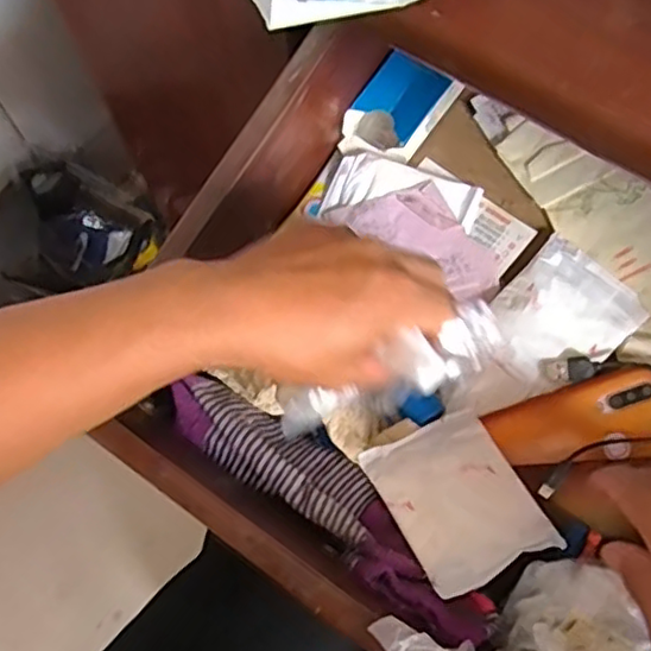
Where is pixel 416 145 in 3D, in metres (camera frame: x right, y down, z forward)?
(0.059, -0.117, 0.466)

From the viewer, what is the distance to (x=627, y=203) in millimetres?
434

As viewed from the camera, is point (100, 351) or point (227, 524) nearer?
point (100, 351)

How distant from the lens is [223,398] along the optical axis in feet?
1.34

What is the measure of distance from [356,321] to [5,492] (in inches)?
31.67

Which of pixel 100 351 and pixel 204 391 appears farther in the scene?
pixel 204 391

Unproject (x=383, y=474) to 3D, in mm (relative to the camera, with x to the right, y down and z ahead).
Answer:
(32, 82, 392)

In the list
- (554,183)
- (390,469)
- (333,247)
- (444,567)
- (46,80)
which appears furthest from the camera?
(46,80)

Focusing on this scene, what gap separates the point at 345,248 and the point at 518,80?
103 millimetres

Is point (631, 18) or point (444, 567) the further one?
point (444, 567)

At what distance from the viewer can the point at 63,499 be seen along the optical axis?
3.148 ft

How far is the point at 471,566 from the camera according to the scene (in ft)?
1.16

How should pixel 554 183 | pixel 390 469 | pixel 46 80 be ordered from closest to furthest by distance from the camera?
pixel 390 469, pixel 554 183, pixel 46 80

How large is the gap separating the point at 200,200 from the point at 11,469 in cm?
17.1

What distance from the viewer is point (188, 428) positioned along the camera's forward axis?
403mm

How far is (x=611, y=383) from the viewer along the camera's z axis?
403 mm

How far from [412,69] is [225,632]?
1.246ft

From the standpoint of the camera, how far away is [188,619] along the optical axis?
47.7 centimetres

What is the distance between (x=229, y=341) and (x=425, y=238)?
194 mm

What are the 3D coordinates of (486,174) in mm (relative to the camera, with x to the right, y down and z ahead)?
(103, -97, 458)

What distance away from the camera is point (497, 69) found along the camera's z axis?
12.08 inches

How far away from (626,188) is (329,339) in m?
0.24

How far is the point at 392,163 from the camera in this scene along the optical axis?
464mm
